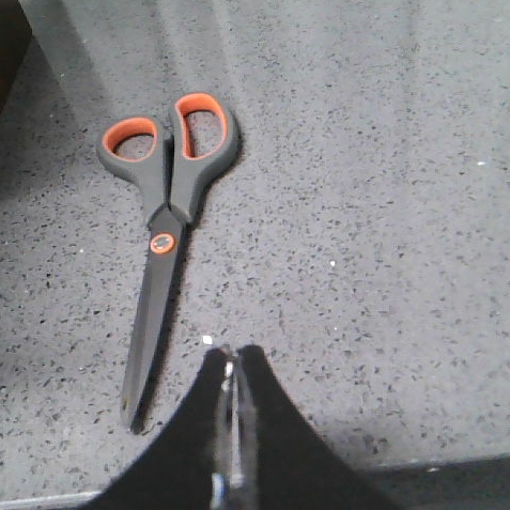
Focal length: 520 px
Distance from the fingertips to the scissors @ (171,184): 16.3 cm.
